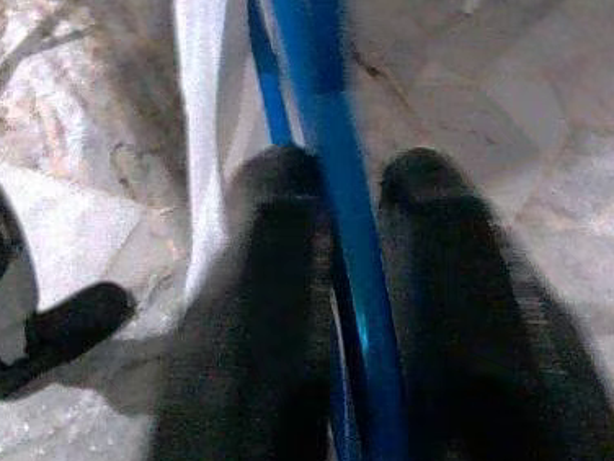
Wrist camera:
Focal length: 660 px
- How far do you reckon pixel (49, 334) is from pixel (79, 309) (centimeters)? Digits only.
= 4.1
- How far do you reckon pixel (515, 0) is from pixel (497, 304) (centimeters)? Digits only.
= 106.4
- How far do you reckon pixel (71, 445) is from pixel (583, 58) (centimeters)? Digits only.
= 85.6
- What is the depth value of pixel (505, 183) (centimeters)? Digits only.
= 87.8
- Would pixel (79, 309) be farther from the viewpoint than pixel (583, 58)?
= No.
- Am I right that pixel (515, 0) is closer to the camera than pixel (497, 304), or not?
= No.
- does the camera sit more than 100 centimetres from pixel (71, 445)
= No.
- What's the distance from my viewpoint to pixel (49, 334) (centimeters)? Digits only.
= 73.5
